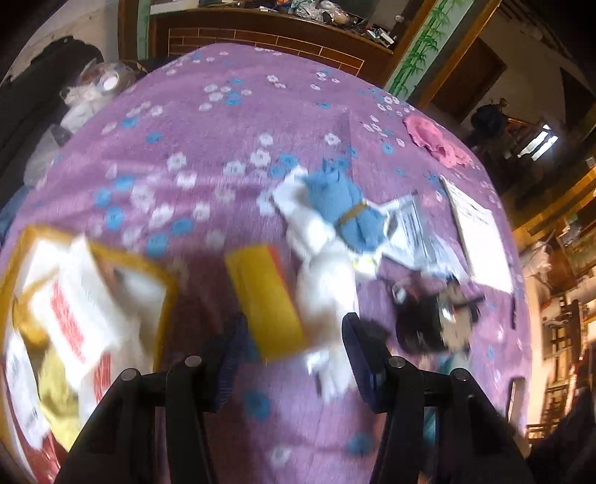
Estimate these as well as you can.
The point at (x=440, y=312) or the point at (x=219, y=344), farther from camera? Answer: the point at (x=440, y=312)
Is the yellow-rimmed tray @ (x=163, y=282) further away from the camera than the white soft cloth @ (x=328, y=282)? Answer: nope
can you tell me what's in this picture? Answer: two black grippers reach over a purple flowered cloth with a yellow pack, some white and blue bundles, a pink cloth and a yellow-rimmed container of packets on it.
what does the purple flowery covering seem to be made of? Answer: some kind of fabric
